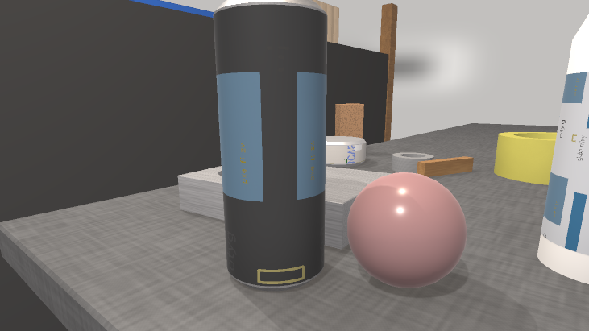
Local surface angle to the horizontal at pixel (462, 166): 90°
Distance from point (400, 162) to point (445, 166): 5.3 cm
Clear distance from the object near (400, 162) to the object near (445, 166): 0.6 cm
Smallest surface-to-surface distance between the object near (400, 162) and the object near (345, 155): 4.3 cm
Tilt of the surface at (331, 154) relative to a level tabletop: 90°
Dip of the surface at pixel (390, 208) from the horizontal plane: 51°
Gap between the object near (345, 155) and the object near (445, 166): 8.9 cm
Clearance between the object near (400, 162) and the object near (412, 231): 25.4 cm
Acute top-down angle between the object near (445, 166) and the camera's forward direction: 65°
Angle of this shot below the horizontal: 11°
